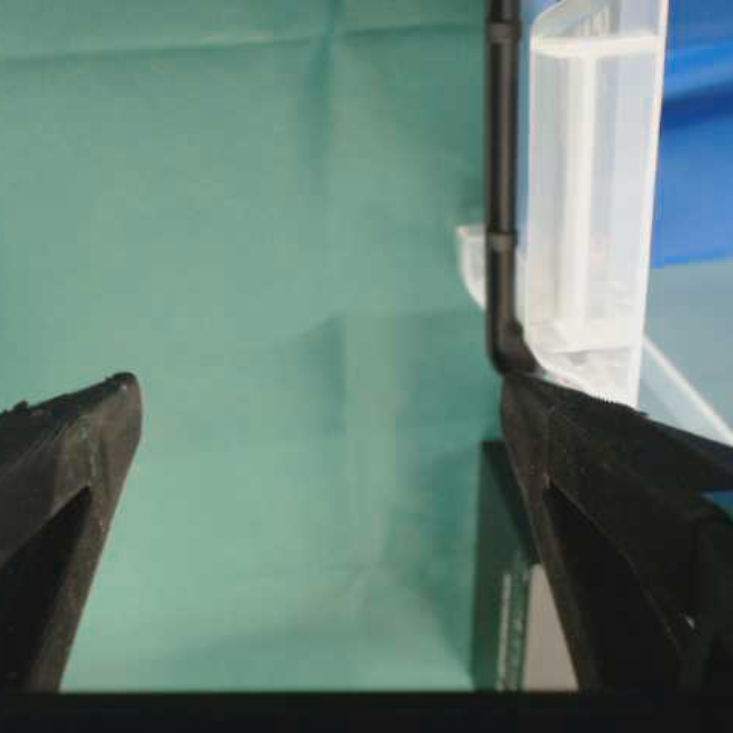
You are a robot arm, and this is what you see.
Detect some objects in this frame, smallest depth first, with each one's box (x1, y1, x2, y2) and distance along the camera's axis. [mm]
1. clear plastic package: [521, 0, 667, 405], 210 mm
2. black rod: [484, 0, 536, 374], 304 mm

